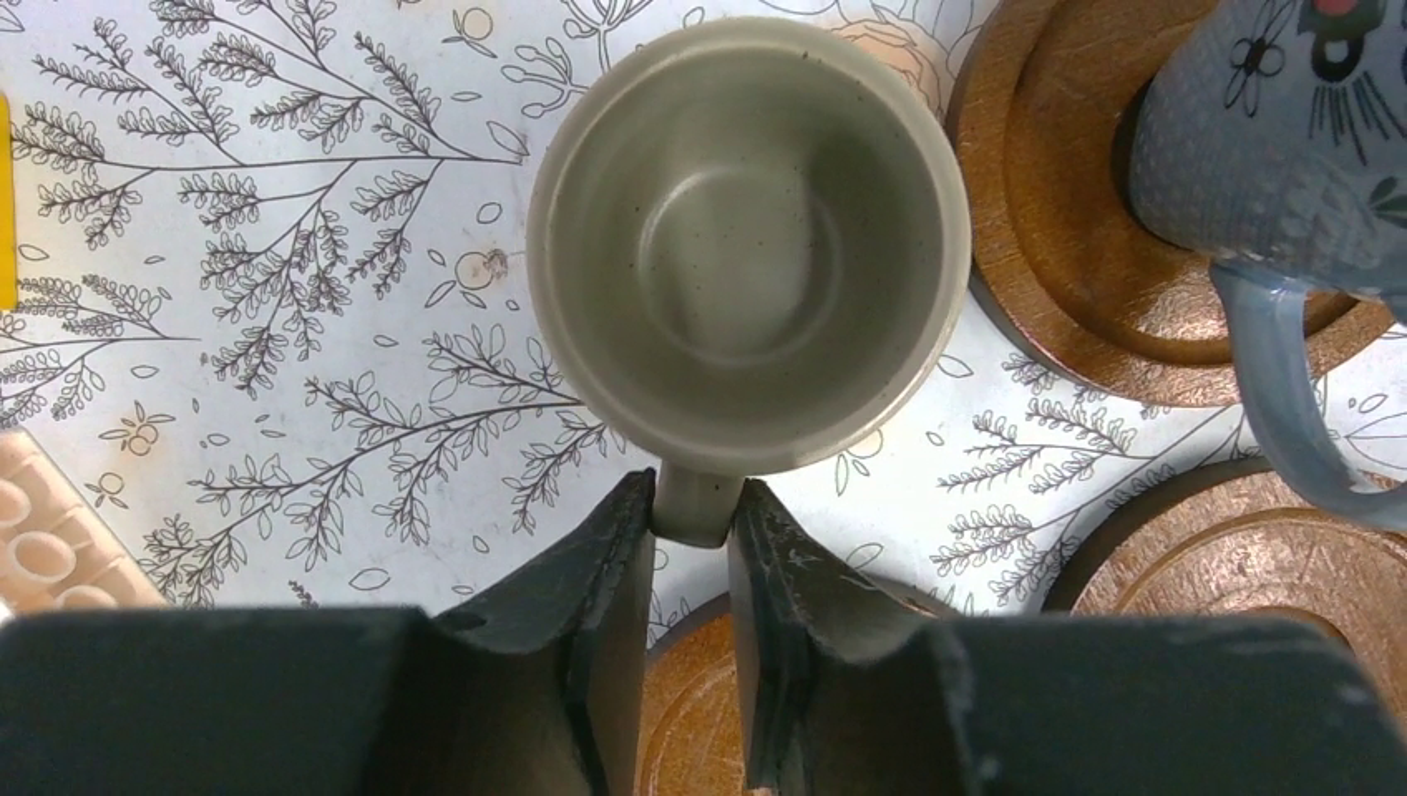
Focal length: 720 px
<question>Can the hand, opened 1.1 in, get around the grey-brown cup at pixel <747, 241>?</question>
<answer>no</answer>
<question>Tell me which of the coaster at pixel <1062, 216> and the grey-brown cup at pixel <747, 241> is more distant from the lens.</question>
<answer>the coaster</answer>
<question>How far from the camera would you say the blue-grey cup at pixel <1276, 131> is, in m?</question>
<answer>0.098 m</answer>
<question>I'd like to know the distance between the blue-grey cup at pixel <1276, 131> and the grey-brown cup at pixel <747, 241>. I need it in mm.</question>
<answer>80 mm</answer>
